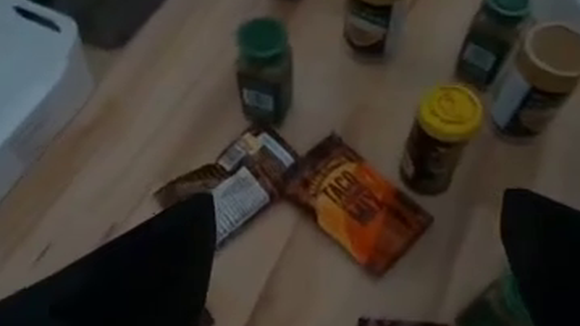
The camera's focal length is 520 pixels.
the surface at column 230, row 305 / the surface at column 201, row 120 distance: 18 centimeters
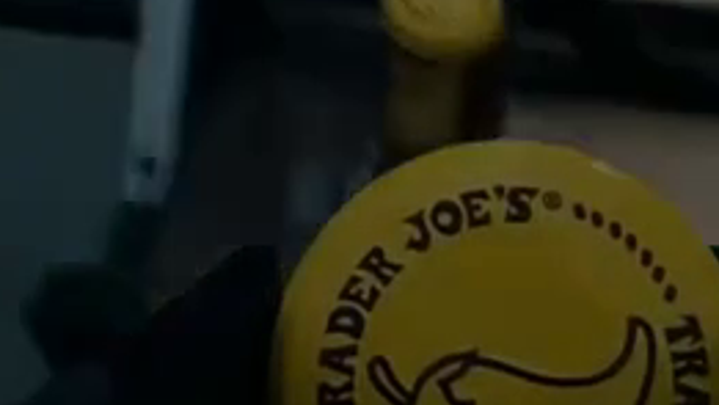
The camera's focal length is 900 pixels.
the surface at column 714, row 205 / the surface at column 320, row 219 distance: 20 centimeters
